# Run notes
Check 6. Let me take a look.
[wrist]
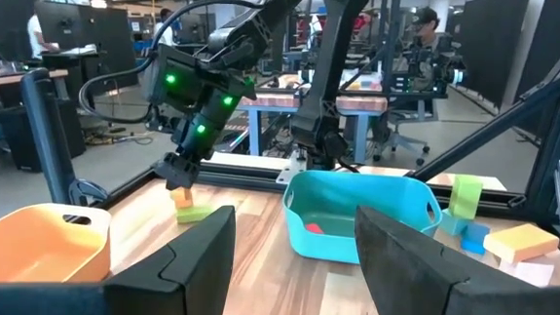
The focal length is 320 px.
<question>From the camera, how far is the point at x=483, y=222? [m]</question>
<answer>0.53</answer>
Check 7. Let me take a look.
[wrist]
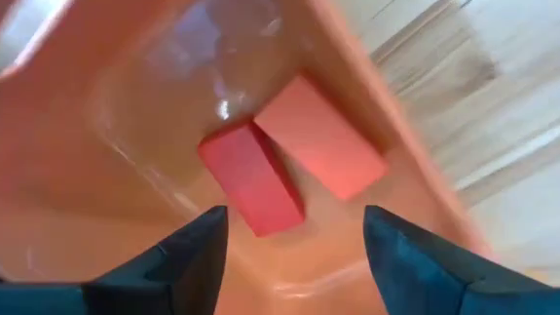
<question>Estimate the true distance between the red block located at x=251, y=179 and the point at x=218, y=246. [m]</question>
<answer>0.07</answer>
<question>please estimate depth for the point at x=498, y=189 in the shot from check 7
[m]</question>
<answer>0.17</answer>
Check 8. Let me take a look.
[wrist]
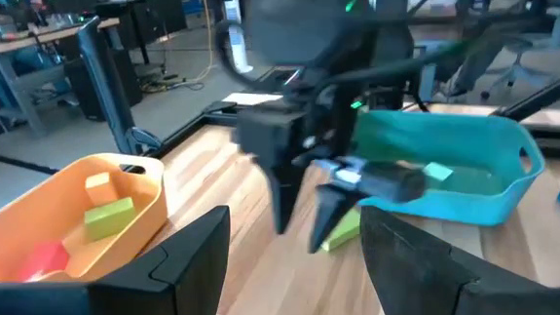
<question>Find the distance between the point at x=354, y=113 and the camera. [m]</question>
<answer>0.25</answer>
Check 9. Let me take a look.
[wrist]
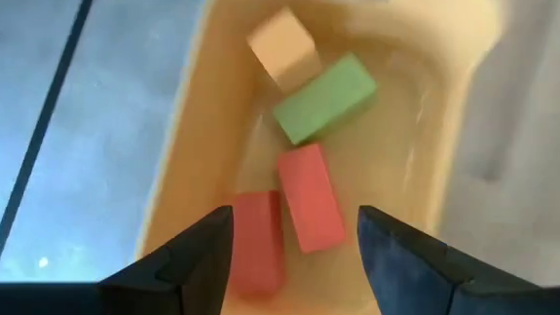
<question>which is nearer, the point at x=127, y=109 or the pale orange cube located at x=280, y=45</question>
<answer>pale orange cube located at x=280, y=45</answer>
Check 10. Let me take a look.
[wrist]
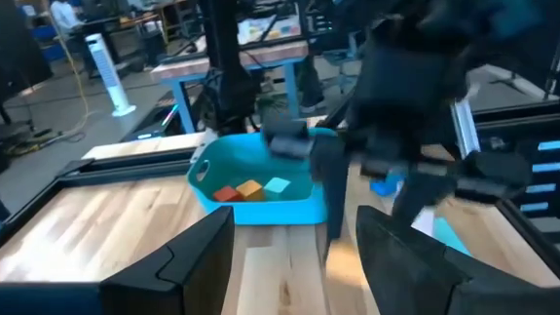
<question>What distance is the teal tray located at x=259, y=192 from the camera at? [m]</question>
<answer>0.46</answer>
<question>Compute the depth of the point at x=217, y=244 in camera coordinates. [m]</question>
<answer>0.08</answer>
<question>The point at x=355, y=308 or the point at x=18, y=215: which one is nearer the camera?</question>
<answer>point at x=355, y=308</answer>
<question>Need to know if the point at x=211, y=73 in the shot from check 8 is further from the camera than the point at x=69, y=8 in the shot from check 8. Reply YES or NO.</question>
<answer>YES.</answer>
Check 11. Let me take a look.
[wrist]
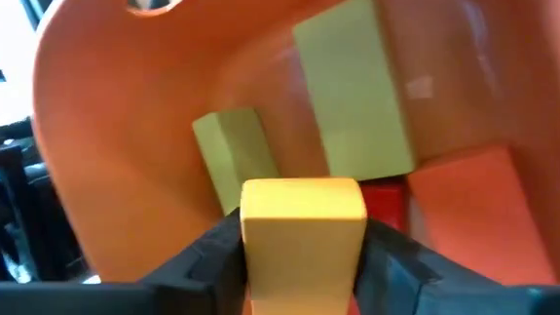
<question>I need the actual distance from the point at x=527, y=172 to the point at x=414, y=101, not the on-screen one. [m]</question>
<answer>0.04</answer>
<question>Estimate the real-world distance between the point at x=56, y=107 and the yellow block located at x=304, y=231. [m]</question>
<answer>0.09</answer>
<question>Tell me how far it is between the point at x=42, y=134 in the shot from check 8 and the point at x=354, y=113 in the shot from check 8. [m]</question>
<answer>3.58</answer>
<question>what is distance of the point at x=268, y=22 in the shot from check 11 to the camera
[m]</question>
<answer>0.13</answer>
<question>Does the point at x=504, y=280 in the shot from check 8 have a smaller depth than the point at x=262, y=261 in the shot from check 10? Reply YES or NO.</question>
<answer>YES.</answer>
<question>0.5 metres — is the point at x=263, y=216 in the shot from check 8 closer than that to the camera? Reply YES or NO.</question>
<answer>YES.</answer>
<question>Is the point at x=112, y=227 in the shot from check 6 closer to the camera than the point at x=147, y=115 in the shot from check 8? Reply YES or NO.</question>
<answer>YES.</answer>
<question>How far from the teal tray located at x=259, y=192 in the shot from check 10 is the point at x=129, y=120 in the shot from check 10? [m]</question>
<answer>3.45</answer>
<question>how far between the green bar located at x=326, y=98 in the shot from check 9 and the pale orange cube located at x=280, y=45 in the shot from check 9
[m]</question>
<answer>0.04</answer>
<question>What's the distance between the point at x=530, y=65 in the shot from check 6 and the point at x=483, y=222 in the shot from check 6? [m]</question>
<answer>3.80</answer>
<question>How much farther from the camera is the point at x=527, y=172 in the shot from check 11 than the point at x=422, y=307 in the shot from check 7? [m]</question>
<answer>0.03</answer>
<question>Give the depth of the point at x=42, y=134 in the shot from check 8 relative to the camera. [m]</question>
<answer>2.94</answer>
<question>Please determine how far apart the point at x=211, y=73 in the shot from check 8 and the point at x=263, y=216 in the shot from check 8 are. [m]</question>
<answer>3.72</answer>
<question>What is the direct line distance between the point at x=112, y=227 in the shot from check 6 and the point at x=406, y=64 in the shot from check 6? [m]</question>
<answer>2.16</answer>
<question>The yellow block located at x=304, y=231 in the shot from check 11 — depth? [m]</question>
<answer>0.08</answer>
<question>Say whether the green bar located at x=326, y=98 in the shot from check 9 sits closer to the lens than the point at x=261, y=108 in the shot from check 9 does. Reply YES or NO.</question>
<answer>YES.</answer>
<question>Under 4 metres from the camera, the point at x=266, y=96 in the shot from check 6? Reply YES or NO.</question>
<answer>YES.</answer>
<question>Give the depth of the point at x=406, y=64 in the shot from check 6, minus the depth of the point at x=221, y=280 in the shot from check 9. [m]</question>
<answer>2.11</answer>
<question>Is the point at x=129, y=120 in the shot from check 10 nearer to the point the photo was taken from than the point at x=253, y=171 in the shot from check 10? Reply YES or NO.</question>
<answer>NO.</answer>
